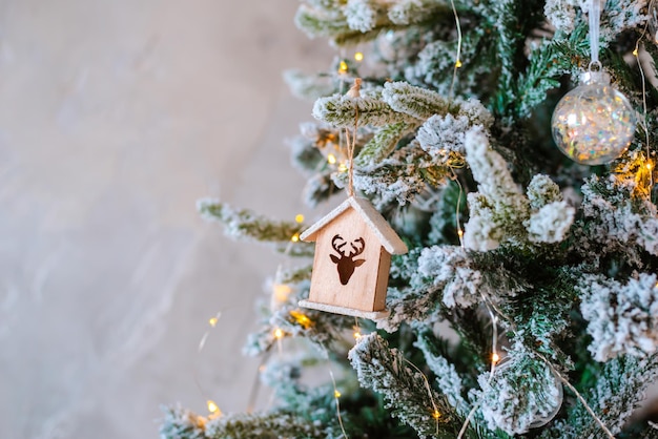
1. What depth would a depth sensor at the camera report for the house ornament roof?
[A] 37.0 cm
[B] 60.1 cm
[B] 60.1 cm
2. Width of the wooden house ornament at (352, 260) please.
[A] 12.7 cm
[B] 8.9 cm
[B] 8.9 cm
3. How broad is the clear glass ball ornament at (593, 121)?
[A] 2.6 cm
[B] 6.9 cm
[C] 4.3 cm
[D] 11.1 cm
[B] 6.9 cm
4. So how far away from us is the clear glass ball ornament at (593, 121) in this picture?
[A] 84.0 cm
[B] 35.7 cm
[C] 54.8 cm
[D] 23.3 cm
[C] 54.8 cm
